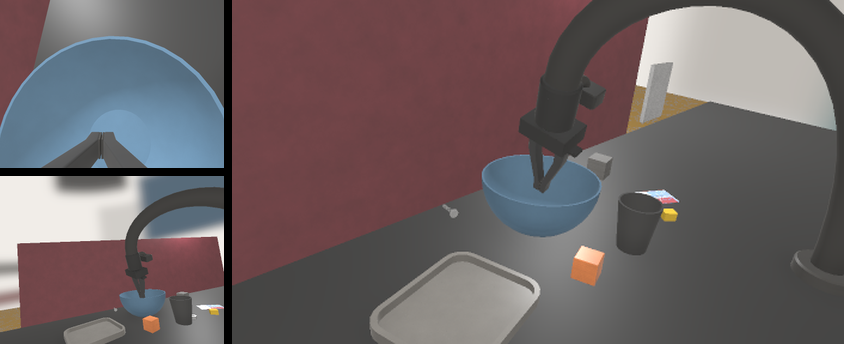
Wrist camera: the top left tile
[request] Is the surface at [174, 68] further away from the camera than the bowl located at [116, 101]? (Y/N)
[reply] N
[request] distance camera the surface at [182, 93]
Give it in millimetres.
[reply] 162 mm.
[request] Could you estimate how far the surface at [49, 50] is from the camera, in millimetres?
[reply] Somewhere near 275 mm.
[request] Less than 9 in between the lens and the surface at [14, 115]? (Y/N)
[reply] Y
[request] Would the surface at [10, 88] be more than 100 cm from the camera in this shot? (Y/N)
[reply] N
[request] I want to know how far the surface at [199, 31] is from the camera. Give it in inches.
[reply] It's roughly 8.8 in from the lens.
